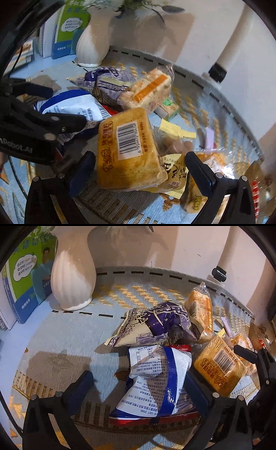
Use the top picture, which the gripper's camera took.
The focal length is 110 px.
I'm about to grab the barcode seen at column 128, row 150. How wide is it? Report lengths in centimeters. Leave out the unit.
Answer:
2.0
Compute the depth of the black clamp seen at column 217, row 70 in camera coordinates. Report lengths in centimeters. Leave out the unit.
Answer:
13.2
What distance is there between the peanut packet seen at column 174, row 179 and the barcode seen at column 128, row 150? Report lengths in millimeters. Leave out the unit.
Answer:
62
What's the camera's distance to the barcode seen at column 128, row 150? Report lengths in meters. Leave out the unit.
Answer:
0.083
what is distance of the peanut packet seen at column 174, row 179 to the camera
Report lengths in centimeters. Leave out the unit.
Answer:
9.7
